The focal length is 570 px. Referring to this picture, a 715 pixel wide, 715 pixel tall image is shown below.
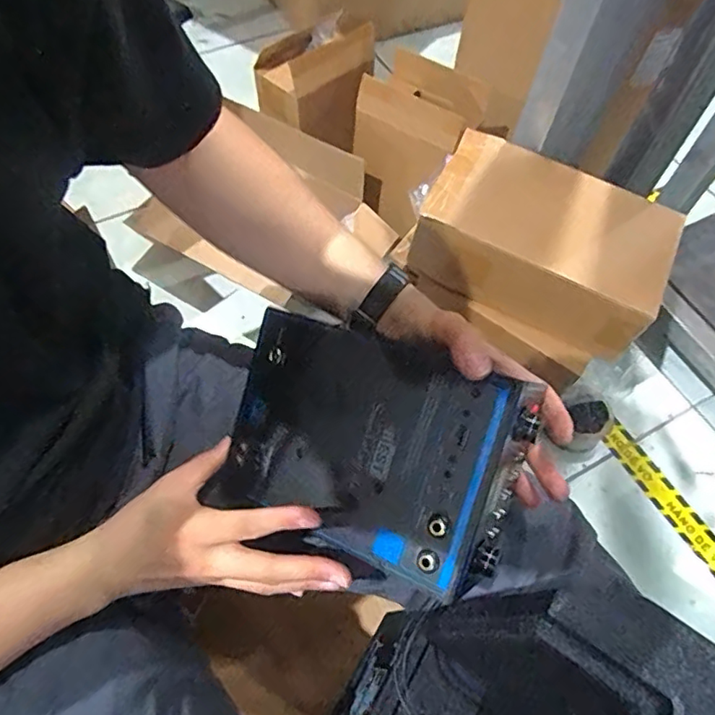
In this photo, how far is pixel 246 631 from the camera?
70.8 cm

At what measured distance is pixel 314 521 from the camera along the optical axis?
359 mm

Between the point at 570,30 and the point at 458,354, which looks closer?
the point at 458,354

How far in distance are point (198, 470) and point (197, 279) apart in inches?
24.52

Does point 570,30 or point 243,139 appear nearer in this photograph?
point 243,139

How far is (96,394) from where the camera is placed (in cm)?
39.9

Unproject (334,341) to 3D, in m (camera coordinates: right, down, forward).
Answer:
(-0.017, -0.011, 0.419)

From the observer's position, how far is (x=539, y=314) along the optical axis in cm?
69.3

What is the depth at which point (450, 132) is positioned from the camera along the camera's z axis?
808 millimetres

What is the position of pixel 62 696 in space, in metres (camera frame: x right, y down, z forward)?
(-0.195, 0.224, 0.362)

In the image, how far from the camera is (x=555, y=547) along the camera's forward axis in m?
0.463

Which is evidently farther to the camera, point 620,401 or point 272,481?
point 620,401

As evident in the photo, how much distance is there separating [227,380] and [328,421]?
0.126 meters

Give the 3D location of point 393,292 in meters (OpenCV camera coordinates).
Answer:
(0.028, -0.050, 0.442)

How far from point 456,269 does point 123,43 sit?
0.479m

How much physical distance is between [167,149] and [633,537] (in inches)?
30.56

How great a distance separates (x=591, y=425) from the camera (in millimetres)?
840

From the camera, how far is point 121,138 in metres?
0.335

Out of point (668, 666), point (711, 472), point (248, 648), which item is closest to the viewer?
point (668, 666)

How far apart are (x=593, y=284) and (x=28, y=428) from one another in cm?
56.9

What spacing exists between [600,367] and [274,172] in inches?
24.21

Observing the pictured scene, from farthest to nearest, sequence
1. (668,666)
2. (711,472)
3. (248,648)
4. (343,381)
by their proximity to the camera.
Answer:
(711,472)
(248,648)
(343,381)
(668,666)

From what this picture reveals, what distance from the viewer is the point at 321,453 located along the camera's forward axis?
417mm
